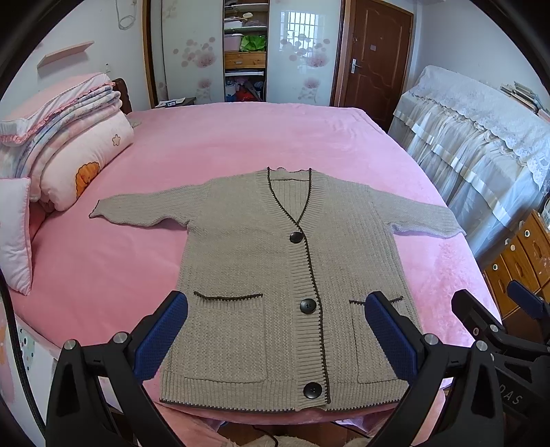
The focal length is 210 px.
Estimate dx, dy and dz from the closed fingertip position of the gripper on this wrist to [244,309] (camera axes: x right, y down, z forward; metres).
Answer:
(-0.051, 0.100, 0.225)

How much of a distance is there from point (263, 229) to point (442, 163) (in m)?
1.29

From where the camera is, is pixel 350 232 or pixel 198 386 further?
pixel 350 232

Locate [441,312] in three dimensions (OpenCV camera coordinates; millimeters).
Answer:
(378, 178, 341)

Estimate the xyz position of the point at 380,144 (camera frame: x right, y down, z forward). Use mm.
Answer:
(520, -435, 880)

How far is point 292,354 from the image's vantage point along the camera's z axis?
0.30 m

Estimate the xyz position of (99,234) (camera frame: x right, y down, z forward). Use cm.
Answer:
(-51.0, 0.4, 46.8)

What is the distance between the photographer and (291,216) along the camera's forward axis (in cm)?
51.4

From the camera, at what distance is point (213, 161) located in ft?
2.36

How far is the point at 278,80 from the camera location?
5.651 ft

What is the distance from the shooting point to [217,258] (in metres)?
0.42

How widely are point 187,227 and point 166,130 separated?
0.86 m

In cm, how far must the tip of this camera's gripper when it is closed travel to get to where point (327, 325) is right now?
25.8

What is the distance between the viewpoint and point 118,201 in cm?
55.3

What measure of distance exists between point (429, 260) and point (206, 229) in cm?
56.5

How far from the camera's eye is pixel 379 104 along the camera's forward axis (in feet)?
7.33

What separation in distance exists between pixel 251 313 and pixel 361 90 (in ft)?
9.62

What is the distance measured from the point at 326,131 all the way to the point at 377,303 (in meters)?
1.04

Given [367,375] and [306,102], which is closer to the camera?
[367,375]

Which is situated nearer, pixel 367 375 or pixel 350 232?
pixel 367 375

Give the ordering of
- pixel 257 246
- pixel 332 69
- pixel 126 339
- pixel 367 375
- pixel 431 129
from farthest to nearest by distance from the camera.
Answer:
pixel 332 69
pixel 431 129
pixel 257 246
pixel 367 375
pixel 126 339

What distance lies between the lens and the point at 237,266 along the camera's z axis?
0.41 m

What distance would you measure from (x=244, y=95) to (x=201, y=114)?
47.79 inches

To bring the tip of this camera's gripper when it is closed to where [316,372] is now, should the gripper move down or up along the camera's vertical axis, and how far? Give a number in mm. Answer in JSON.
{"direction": "down", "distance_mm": 186}

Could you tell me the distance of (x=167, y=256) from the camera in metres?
0.44

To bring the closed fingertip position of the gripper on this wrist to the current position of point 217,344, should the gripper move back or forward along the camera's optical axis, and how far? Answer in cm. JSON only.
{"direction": "forward", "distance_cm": 18.1}

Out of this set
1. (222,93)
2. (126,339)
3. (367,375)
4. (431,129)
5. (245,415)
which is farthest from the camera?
(222,93)
